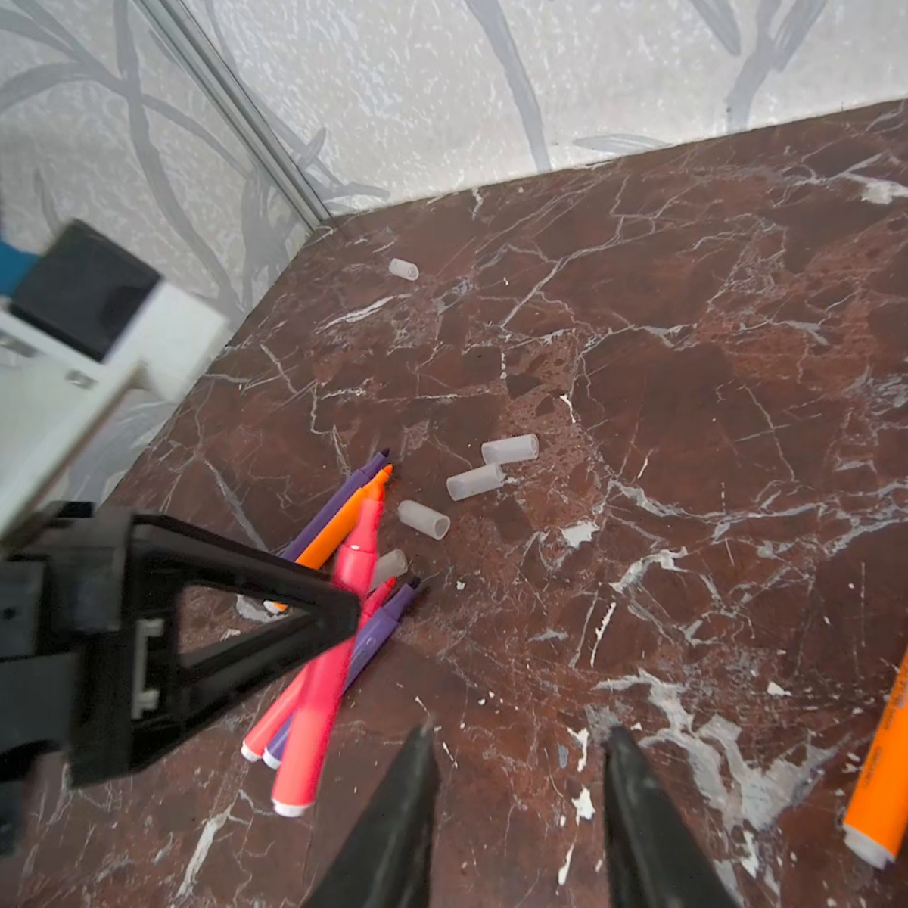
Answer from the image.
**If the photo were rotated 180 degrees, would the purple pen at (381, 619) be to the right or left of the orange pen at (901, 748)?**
Right.

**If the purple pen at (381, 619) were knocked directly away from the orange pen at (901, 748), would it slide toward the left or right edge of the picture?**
Left.

